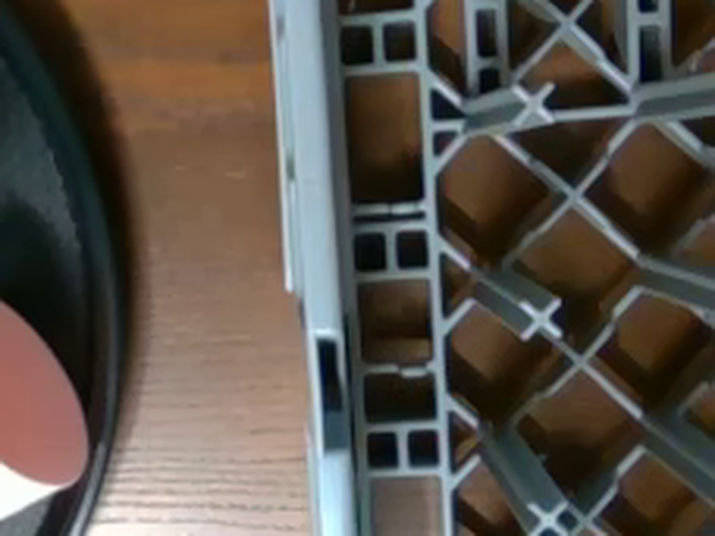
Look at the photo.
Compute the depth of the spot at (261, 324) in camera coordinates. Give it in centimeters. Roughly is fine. Roughly 36 centimeters.
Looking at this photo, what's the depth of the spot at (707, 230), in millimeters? Roughly 352 millimeters.
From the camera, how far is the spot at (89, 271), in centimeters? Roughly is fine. Roughly 34 centimeters.
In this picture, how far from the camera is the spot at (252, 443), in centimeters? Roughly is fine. Roughly 36 centimeters.
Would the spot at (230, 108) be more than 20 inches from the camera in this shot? No.
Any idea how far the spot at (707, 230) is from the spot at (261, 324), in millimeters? Roughly 149 millimeters.
